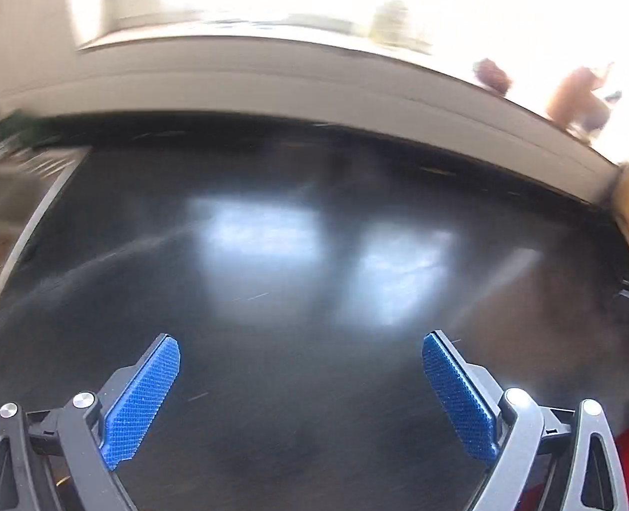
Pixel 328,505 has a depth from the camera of 20 centimeters.
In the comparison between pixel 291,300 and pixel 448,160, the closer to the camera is pixel 291,300.
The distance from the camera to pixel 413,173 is 48 centimeters.
